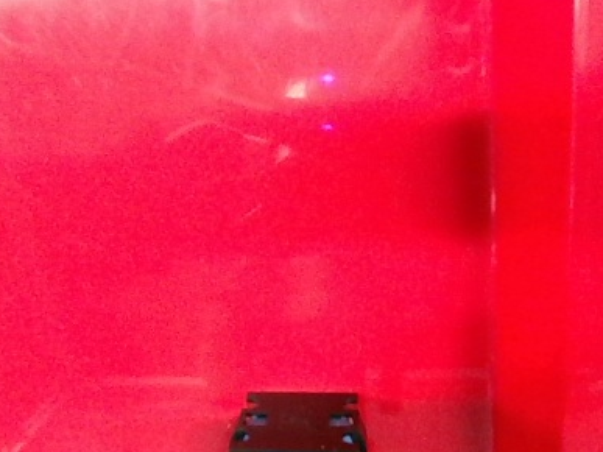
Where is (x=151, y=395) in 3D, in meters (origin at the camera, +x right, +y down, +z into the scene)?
(-0.044, 0.050, 0.176)

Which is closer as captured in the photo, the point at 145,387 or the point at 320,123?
the point at 320,123

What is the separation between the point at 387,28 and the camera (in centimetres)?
14.4

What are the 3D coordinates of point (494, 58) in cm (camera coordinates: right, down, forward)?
(4.5, -3.9, 14.2)

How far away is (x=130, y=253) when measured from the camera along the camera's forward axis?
16.4cm

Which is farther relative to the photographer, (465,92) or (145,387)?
(145,387)

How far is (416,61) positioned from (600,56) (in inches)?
1.67

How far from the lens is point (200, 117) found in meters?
0.153

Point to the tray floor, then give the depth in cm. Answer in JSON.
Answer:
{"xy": [144, 218], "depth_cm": 16.1}

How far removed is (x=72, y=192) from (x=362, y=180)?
7.5cm

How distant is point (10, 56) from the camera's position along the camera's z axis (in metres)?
0.152

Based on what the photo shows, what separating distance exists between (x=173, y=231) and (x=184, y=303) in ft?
0.067

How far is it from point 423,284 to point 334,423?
44 millimetres

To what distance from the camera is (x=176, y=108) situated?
6.00 inches

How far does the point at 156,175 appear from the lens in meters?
0.158

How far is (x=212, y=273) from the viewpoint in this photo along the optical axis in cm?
16.4

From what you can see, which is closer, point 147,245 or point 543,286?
point 543,286

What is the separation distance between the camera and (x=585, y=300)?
0.420 ft
